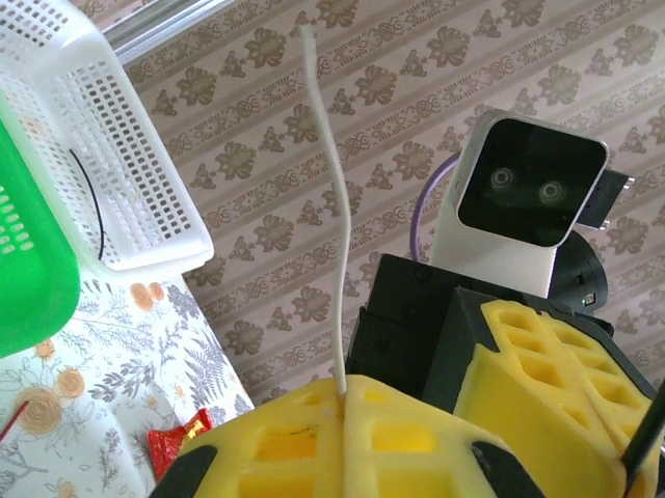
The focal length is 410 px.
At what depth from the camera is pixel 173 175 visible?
1.756ft

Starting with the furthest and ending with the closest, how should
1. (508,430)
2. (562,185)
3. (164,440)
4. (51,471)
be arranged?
(164,440) > (51,471) > (562,185) > (508,430)

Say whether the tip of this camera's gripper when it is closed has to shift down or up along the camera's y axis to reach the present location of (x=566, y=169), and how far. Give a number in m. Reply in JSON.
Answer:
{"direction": "up", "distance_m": 0.062}

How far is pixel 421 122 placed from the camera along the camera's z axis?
2.217 feet

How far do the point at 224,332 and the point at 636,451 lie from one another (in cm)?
70.5

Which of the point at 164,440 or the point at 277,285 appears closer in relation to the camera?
the point at 164,440

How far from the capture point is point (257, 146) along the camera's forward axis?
2.265 feet

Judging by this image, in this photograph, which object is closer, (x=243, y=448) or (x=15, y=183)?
(x=243, y=448)

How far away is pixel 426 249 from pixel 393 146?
0.595 ft

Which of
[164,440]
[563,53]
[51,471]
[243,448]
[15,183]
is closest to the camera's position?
[243,448]

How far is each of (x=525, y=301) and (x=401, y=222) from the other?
0.558m

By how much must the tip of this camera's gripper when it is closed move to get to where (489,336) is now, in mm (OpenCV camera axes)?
(40, -11, 15)

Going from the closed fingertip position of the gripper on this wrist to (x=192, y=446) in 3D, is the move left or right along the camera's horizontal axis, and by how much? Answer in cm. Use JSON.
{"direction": "left", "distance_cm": 2.5}

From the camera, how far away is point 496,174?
0.142 meters

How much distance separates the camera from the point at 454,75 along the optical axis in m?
0.666

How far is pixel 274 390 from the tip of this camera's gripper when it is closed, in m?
0.683

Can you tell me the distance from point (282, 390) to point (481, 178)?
0.666 meters

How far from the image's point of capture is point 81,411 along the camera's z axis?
1.163 ft

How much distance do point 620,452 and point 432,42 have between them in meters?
0.705

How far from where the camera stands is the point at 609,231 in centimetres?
67.8

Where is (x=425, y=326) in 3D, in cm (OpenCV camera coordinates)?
(3.4, 2.9, 15.2)

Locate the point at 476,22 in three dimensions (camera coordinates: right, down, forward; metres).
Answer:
(0.230, -0.373, 0.657)

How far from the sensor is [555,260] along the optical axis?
226 millimetres

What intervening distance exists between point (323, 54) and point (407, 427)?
699 millimetres

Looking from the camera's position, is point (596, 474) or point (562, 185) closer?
point (596, 474)

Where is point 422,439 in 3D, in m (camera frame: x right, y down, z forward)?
(0.015, 0.034, 0.071)

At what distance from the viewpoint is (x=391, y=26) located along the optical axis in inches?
26.11
